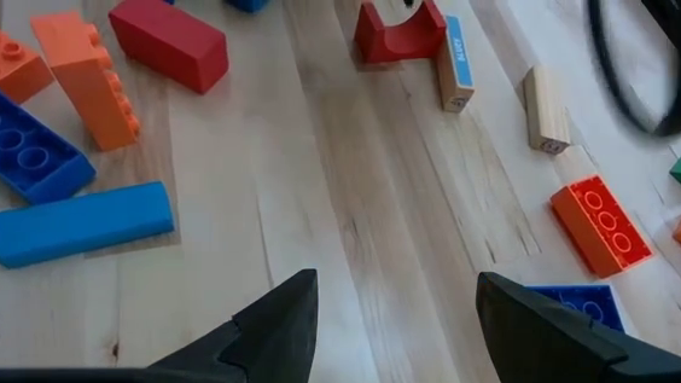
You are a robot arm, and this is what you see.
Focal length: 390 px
[request] down or up in the image to keep the gripper away from the orange studded block at pixel column 70, row 40?
[reply] Down
[request] On screen, is the blue studded block at pixel column 22, row 151 positioned down or up compared with the orange studded block at pixel column 70, row 40?
[reply] Down
[request] In terms of the image's left and right, which way does the orange studded block at pixel column 70, row 40 go to reach the red block at pixel column 411, row 40?
[reply] Right
[request] Across the image, toward the red block at pixel column 411, row 40, which way does the blue studded block at pixel column 22, row 151 need to go? Left or right?
[reply] Right
[request] Does sliding the orange studded block at pixel column 70, row 40 across to the red block at pixel column 411, row 40 bring it closer to the camera or take it farther from the camera?
[reply] Farther
